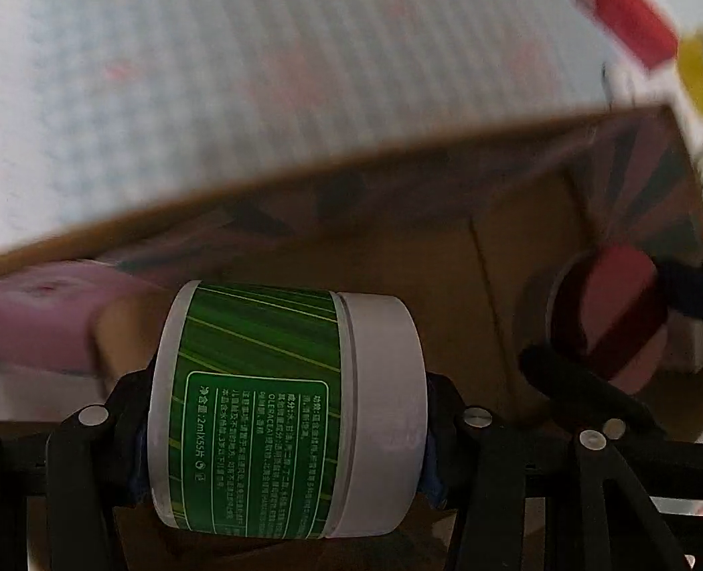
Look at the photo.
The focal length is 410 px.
Which is further off, the spot at (625, 112) or the green-labelled jar at (280, 414)? spot at (625, 112)
Which is further off, the spot at (169, 208) or the spot at (159, 316)? spot at (159, 316)
Which is further off, the spot at (189, 209) or the spot at (328, 570)? spot at (328, 570)
Which is further off, the spot at (187, 415) or the spot at (240, 250)? spot at (240, 250)
